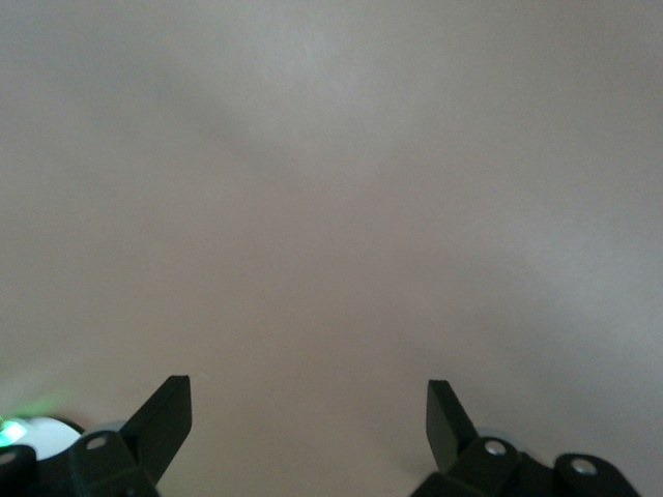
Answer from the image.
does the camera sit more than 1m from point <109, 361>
no
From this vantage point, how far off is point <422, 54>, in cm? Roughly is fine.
about 41cm
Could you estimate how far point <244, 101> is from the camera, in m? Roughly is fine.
about 0.45m
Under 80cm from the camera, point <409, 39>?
yes
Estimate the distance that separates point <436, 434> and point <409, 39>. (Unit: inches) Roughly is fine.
about 15in
